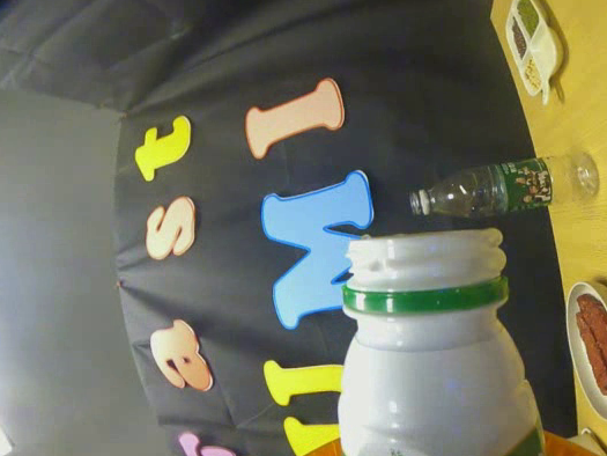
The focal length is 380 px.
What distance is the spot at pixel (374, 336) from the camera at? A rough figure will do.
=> 8 centimetres.
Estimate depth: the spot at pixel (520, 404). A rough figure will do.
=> 7 centimetres.
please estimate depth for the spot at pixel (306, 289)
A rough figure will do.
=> 79 centimetres.
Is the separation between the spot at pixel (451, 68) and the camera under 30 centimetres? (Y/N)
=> N.
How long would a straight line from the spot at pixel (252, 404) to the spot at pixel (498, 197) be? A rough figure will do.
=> 79 centimetres.
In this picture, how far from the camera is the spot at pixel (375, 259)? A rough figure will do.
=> 8 centimetres.
